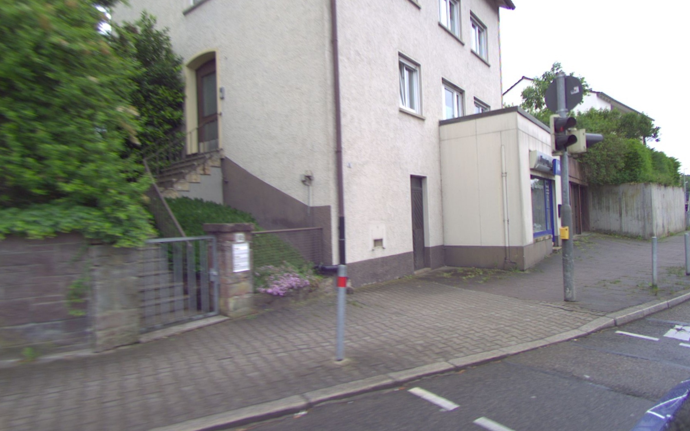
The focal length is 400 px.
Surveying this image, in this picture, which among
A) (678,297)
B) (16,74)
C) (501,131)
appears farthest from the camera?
(501,131)

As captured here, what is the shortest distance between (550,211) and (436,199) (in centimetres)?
456

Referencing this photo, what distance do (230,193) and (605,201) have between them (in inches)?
777

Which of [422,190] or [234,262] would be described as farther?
[422,190]

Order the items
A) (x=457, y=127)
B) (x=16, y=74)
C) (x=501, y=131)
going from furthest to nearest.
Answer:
(x=457, y=127), (x=501, y=131), (x=16, y=74)

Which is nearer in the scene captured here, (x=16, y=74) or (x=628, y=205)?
(x=16, y=74)

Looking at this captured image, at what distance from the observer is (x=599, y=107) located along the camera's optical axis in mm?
23302

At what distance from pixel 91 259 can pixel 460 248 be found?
29.3 feet

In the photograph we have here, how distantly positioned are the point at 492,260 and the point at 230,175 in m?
6.78

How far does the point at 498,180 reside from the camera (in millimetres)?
10329

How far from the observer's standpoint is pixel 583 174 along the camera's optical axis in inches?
733

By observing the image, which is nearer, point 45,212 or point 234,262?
point 45,212

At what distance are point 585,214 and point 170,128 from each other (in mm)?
19846

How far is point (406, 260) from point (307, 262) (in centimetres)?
312

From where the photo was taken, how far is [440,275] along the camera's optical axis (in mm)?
9289

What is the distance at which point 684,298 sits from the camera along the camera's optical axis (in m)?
7.13

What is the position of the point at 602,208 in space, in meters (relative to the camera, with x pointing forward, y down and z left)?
(21.05, -0.35, -13.15)

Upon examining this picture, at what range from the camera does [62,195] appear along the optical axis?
4.11 m

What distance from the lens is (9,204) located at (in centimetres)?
443

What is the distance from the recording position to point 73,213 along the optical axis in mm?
4047

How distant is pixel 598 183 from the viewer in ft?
69.6

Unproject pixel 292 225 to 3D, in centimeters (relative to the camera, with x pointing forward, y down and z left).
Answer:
(795, 18, 104)

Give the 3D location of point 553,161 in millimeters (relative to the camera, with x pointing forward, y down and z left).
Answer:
(11966, -1527, -6090)
